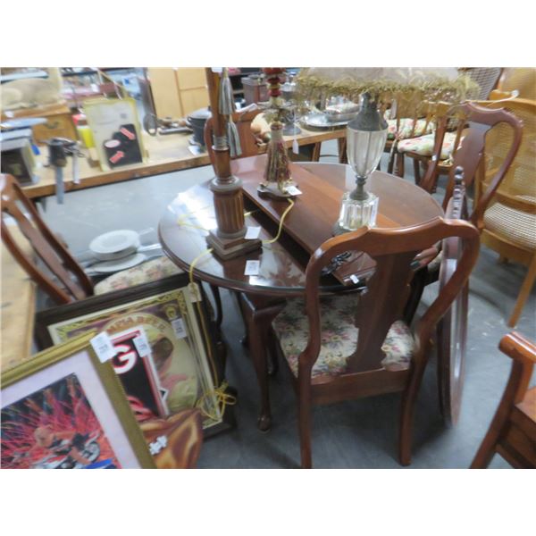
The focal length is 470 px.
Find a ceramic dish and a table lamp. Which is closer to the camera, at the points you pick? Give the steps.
Ceramic dish: pixel (119, 263), depth ≈ 192.3 cm
Table lamp: pixel (223, 175), depth ≈ 131.0 cm
Depths: 131.0 < 192.3
Closer to the camera: table lamp
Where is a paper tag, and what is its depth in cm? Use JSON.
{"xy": [103, 347], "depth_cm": 120.5}
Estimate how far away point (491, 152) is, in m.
1.982
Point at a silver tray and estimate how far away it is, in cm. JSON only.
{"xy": [322, 121], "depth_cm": 243.5}
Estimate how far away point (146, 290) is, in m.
1.455
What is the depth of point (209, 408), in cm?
162.2
